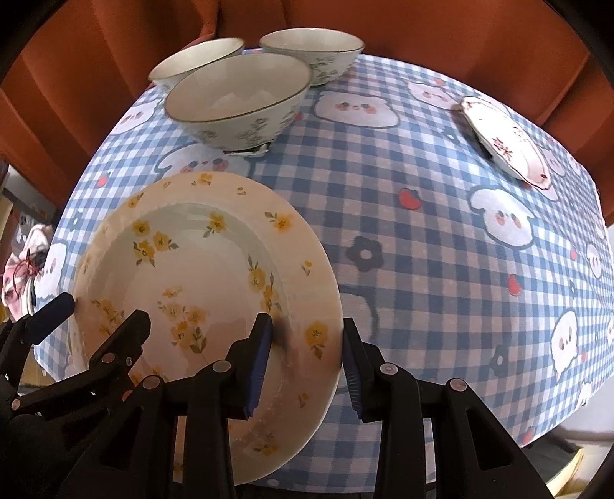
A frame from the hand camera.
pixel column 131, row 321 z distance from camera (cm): 10.1
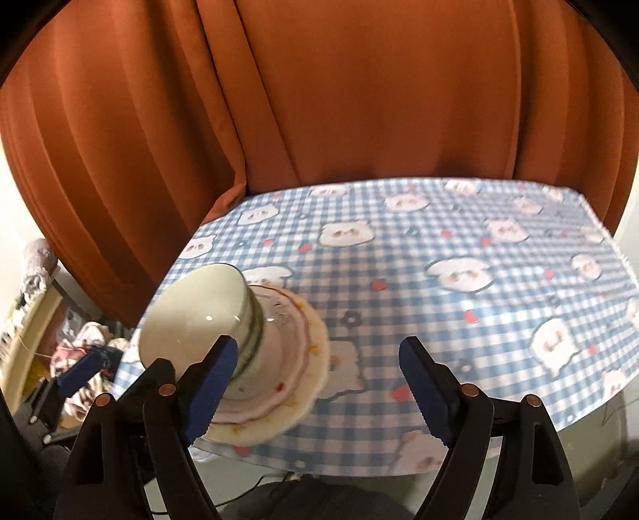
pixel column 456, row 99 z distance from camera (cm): 38.3
